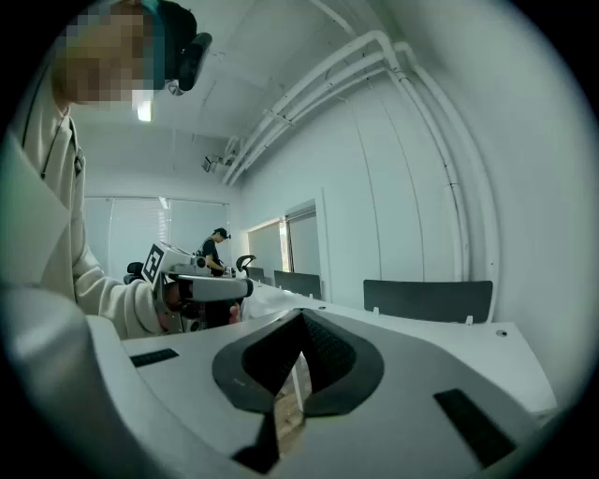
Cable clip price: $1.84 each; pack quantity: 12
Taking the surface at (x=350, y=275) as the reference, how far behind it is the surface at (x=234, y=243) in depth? approx. 1.72 meters
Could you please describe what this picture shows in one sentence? A fisheye view from a gripper's camera shows a white room with pipes along the upper wall, where one person stands close by on the left with a handheld device and another stands in the background.
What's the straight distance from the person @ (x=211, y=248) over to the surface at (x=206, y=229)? approx. 0.91 meters
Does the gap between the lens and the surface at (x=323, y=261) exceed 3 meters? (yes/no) no
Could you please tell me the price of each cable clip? $1.84 each
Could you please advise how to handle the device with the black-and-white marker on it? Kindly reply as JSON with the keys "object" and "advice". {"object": "handheld device with a black-and-white marker", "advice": "Hold it steadily by its grip, keep the marker uncovered, and avoid knocking it against other equipment."}
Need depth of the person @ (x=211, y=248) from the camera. approx. 1.92 meters
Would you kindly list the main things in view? Two people, gripper jaws, handheld device, dark chair backs, white pipes, windows
